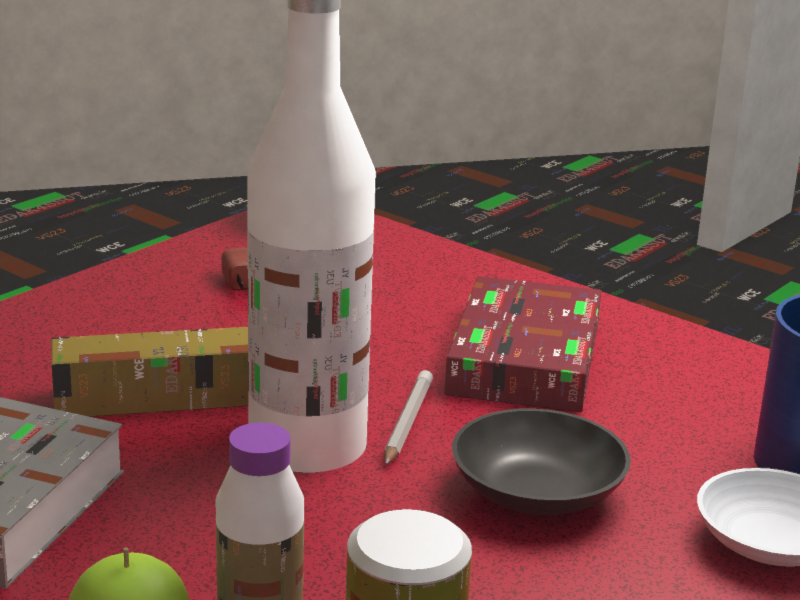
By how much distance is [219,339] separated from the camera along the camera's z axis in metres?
1.012

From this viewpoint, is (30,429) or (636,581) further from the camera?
(30,429)

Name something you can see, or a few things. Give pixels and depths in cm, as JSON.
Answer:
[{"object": "bottle", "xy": [259, 519], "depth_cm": 73.9}]

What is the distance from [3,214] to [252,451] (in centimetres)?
264.5

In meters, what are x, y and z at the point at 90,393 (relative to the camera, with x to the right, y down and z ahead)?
(-0.202, 0.061, 0.986)

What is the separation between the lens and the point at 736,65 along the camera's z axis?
3040 millimetres

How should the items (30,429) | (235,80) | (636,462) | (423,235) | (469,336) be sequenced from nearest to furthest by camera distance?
(30,429) → (636,462) → (469,336) → (423,235) → (235,80)

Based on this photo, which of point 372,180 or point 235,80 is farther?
point 235,80

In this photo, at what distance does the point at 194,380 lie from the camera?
0.998 metres

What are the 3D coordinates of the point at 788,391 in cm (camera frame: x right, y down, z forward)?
(23.8, 5.6, 92.5)

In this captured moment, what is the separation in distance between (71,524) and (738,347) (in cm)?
51.6

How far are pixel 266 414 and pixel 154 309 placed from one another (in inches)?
9.65

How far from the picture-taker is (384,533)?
0.643 metres

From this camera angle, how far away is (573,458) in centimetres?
95.3

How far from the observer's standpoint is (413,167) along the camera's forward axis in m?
3.613

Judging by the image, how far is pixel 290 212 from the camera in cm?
86.9

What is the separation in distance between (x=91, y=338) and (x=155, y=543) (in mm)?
193

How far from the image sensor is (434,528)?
64.8 centimetres
